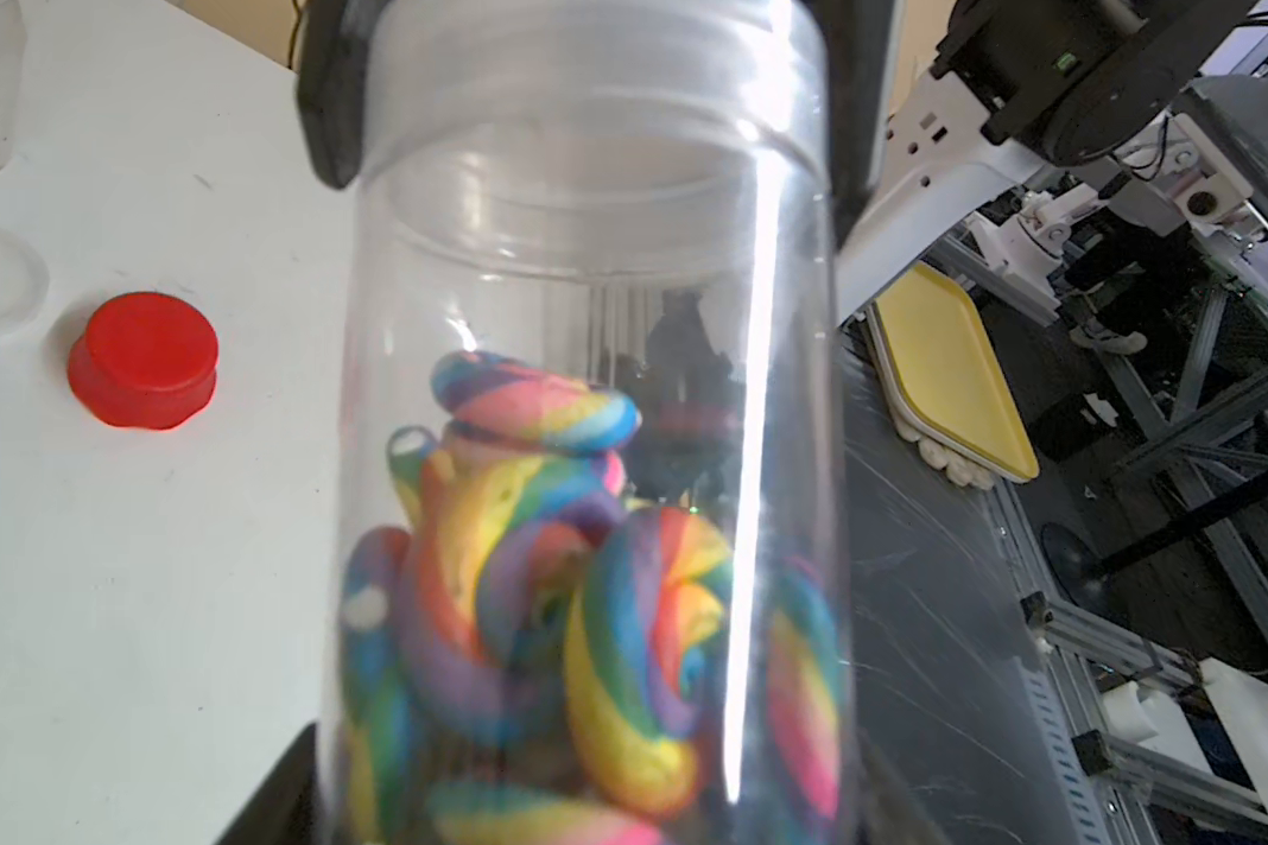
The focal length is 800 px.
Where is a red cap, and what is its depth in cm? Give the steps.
Location: (146, 354)
Edges: (137, 426), (147, 292)
Size in the image = sqrt((147 - 137)^2 + (426 - 292)^2) = 134 px
Actual size: about 6.8 cm
Distance from the camera = focal length * actual size / size in the image = 800 * 6.8 / 134 = 40.6 cm
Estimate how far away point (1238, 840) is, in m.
0.79
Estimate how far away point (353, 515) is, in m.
0.08
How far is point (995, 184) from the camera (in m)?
0.41
